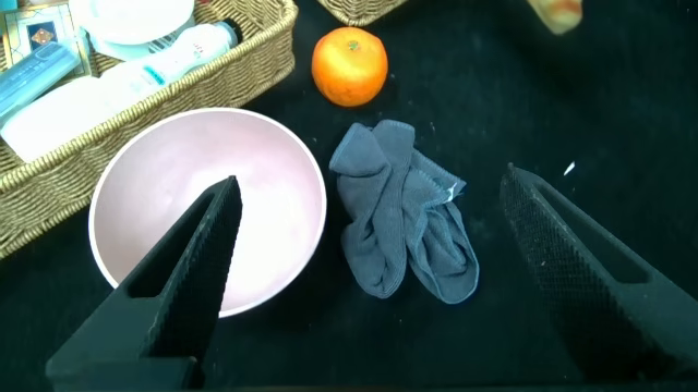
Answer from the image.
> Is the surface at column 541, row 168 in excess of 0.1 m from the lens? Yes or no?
yes
